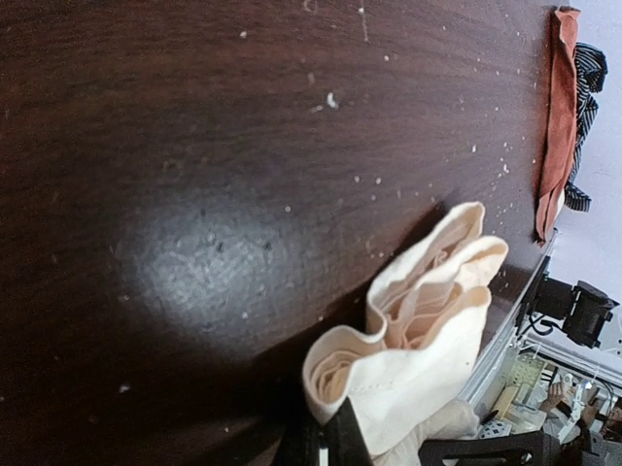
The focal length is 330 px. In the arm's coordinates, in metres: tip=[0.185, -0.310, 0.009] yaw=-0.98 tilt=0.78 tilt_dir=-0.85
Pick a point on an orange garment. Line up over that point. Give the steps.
Orange garment: at (565, 26)
Where the gripper would land: (313, 401)
Offset right in the picture ≈ 0.356 m
Offset up in the picture ≈ 0.221 m
Picture right, in the arm's axes = (cos(yaw), sin(yaw)) = (cos(-0.98), sin(-0.98)) = (0.557, -0.830)
Picture up, in the arm's axes = (-sin(yaw), cos(yaw)) = (0.830, 0.557)
Move = offset right × picture right + offset up × picture up = 0.356 × (0.557, -0.830) + 0.221 × (0.830, 0.557) = (0.382, -0.172) m
Goal = tip + move = (0.185, -0.310) + (0.382, -0.172) = (0.567, -0.482) m
Distance to move = √(0.382² + (-0.172)²) = 0.419 m
Lined up before moving (within 0.02 m)? 0.419 ≥ 0.02, so no
